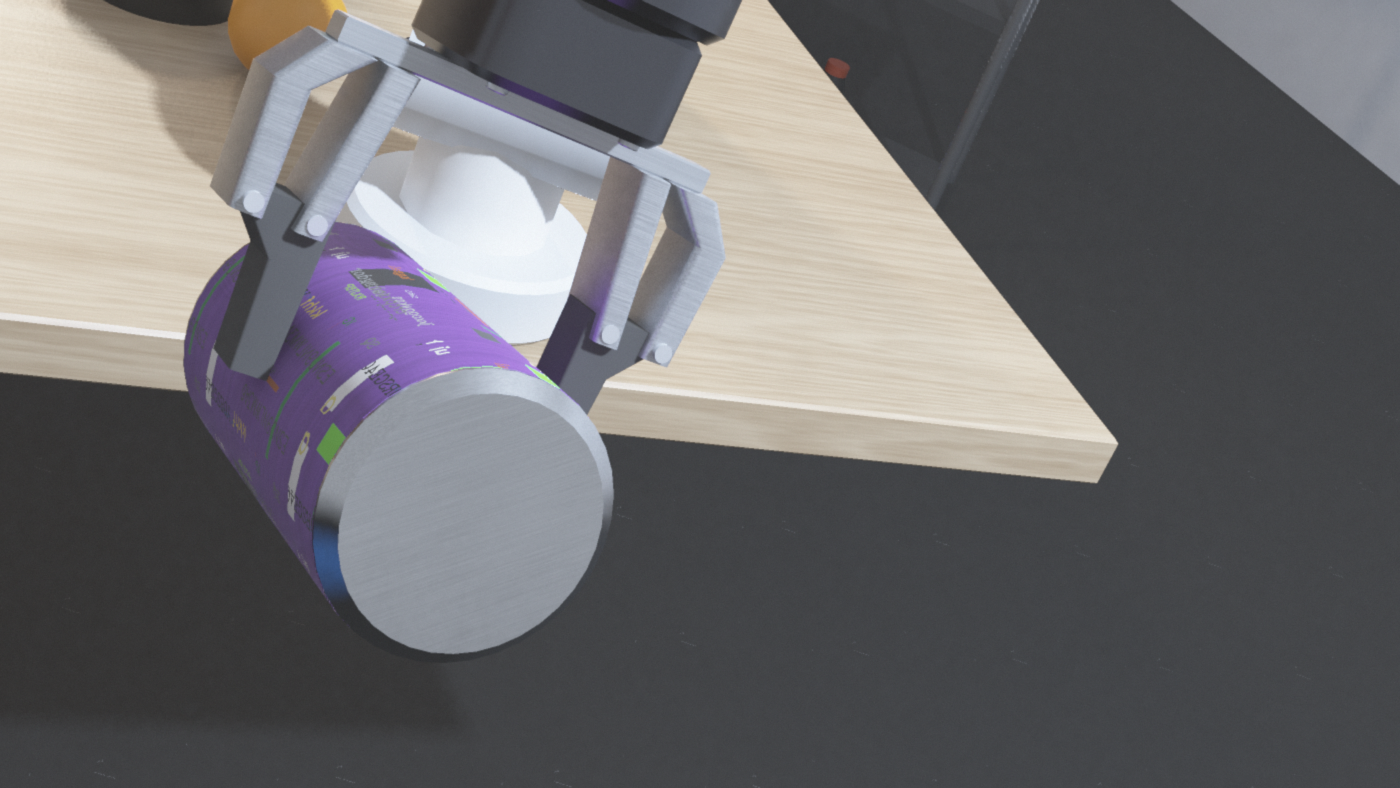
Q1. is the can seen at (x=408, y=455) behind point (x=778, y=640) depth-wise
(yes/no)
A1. no

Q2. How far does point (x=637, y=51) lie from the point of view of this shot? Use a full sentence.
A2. Measured from the camera, point (x=637, y=51) is 0.49 m away.

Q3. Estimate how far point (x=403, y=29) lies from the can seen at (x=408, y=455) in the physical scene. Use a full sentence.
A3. The direct distance between the can seen at (x=408, y=455) and point (x=403, y=29) works out to 0.90 m.

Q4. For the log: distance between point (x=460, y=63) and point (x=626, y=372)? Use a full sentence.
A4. From point (x=460, y=63) to point (x=626, y=372) it is 0.60 m.

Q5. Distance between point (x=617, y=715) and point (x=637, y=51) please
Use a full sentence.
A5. Point (x=617, y=715) and point (x=637, y=51) are 1.43 m apart.

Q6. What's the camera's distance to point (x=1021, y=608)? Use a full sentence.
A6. The distance between the lens and point (x=1021, y=608) is 2.25 m.

